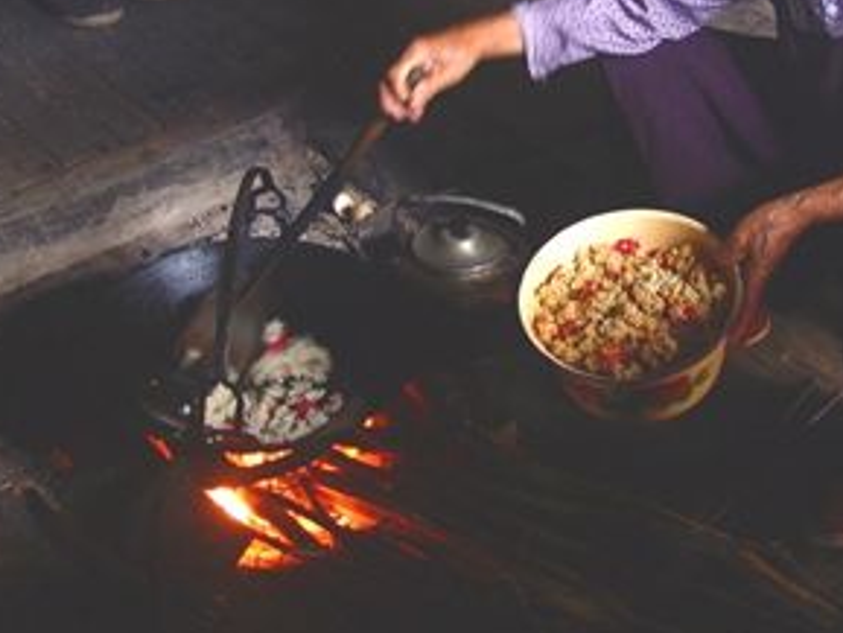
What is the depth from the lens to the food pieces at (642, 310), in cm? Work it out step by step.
Opposite edges: (532, 314), (727, 312)
Actual size parallel to the image plane ≈ 38.5 cm
Size in pixels = √((727 - 532)² + (314 - 312)²) = 195 px
Focal length ≈ 1660 px
Distance = focal length × actual size / size in pixels = 1660 × 38.5 / 195 = 327.7 cm
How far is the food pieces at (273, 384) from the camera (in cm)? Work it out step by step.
Opposite edges: (203, 401), (344, 400)
Actual size parallel to the image plane ≈ 29.2 cm
Size in pixels = √((344 - 203)² + (401 - 400)²) = 141 px
Distance = focal length × actual size / size in pixels = 1660 × 29.2 / 141 = 343.8 cm
